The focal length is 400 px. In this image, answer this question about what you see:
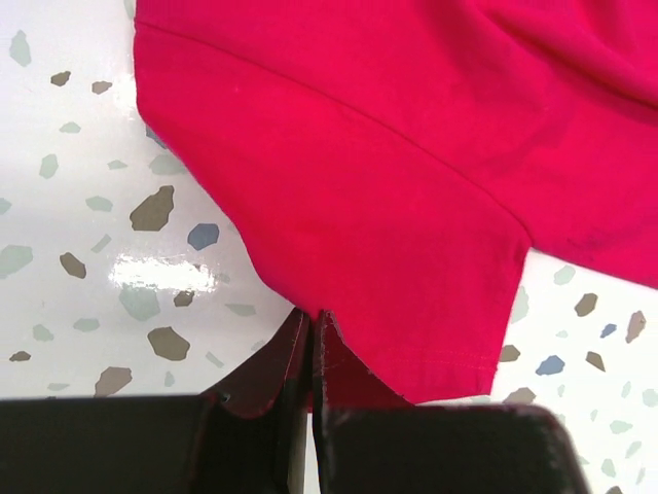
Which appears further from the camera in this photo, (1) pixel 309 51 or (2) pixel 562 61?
(2) pixel 562 61

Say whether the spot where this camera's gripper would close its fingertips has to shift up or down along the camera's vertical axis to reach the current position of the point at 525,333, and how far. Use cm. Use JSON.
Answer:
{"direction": "down", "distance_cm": 2.4}

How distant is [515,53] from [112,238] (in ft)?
0.699

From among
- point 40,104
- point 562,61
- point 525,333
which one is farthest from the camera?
point 525,333

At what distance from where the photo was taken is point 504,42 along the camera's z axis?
7.50 inches

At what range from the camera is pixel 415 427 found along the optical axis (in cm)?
3.2

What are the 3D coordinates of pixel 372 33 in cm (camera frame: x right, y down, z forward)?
(1.7, -10.2, 18.7)

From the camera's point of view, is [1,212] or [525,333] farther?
[525,333]

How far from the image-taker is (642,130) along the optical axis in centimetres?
21.9

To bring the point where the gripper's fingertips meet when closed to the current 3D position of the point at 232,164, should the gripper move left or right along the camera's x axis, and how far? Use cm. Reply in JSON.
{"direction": "left", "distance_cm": 3.9}

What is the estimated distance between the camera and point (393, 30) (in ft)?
0.617

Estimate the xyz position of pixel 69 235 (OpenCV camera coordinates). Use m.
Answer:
(-0.123, -0.007, 0.184)

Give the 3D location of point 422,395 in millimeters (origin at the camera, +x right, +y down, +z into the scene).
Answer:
(48, 80, 220)

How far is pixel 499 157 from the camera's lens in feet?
0.677

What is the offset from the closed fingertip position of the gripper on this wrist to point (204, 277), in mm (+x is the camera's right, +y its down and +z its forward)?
(-57, -11, 49)

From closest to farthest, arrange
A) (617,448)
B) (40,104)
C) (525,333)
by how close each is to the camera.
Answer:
(40,104)
(525,333)
(617,448)

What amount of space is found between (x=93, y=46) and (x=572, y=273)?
26.9 centimetres

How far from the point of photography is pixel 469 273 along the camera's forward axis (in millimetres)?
214

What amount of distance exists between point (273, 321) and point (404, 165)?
10.3 centimetres

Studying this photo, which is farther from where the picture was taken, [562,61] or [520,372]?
[520,372]

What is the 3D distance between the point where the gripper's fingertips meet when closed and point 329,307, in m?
0.055

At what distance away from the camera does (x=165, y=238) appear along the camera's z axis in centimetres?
19.1

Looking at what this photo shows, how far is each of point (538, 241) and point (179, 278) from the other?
0.190 m

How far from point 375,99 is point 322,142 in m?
0.033

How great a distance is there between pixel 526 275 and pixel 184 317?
18.6 centimetres

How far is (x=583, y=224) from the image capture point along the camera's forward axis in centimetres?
22.2

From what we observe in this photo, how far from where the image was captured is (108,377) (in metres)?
0.197
